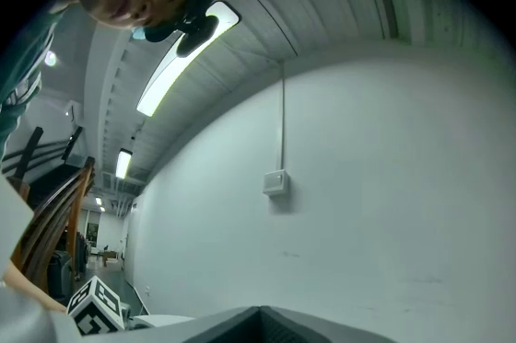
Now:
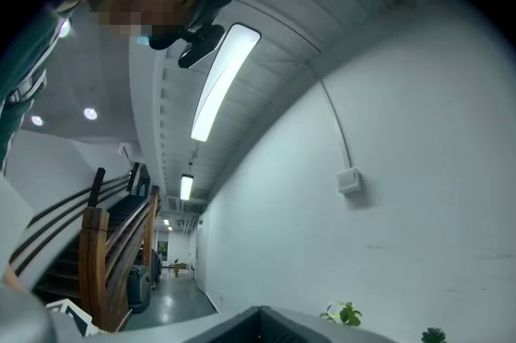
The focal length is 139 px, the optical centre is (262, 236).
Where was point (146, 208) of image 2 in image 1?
[76, 182]
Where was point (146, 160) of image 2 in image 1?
[87, 126]
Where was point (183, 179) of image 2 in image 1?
[121, 154]
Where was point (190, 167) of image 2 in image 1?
[132, 142]
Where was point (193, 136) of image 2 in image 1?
[138, 108]
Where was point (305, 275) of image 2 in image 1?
[224, 276]
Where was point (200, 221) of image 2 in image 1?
[134, 204]
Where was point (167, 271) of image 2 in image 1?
[95, 260]
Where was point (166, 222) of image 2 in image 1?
[98, 201]
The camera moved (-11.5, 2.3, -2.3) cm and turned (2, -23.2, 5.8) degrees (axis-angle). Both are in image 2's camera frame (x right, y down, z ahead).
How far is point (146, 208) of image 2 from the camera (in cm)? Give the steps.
In image 1: (76, 182)
Lens distortion: too large to triangulate
Estimated depth ≈ 206.9 cm
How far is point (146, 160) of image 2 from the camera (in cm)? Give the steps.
In image 1: (87, 126)
Lens distortion: too large to triangulate
Estimated depth ≈ 162.6 cm
